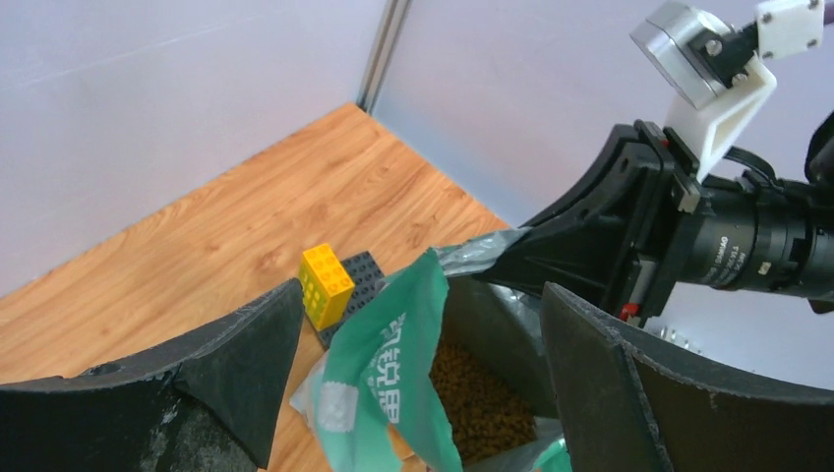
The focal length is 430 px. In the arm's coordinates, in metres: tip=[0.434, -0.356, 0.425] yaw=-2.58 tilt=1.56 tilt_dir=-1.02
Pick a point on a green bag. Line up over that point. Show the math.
Green bag: pixel (348, 393)
Spot straight below the gripper: (331, 427)
Error right in the picture ≈ 0.005 m
Error up in the picture ≈ 0.016 m
Picture right, in the arm's axes = (cos(yaw), sin(yaw)) = (cos(-2.58), sin(-2.58)) = (-0.846, -0.533)
Picture up, in the arm's axes = (-sin(yaw), cos(yaw)) = (0.533, -0.846)
Move = error right * picture right + error up * picture up = 0.005 * (-0.846, -0.533) + 0.016 * (0.533, -0.846) = (0.004, -0.016) m
Target = tip + move = (0.434, -0.356) + (0.004, -0.016) = (0.438, -0.372) m
Length of the move = sqrt(0.004^2 + (-0.016)^2) = 0.016 m
Lined up already (within 0.02 m)? 0.016 < 0.02, so yes
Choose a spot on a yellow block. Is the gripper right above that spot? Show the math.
Yellow block: pixel (323, 274)
Spot straight below the gripper: (331, 427)
Error right in the picture ≈ -0.018 m
Error up in the picture ≈ 0.184 m
Picture right, in the arm's axes = (cos(yaw), sin(yaw)) = (cos(-2.58), sin(-2.58)) = (-0.846, -0.533)
Picture up, in the arm's axes = (-sin(yaw), cos(yaw)) = (0.533, -0.846)
Move = error right * picture right + error up * picture up = -0.018 * (-0.846, -0.533) + 0.184 * (0.533, -0.846) = (0.113, -0.146) m
Target = tip + move = (0.434, -0.356) + (0.113, -0.146) = (0.547, -0.502) m
Length of the move = sqrt(0.113^2 + (-0.146)^2) = 0.185 m
Lined up (within 0.02 m)? 0.185 >= 0.02, so no
